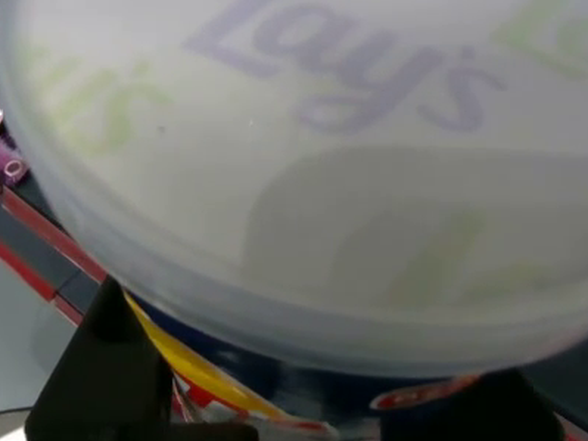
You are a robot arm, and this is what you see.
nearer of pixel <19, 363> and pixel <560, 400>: Pixel <560, 400>
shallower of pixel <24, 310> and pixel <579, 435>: Pixel <579, 435>
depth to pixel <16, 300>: 117 centimeters
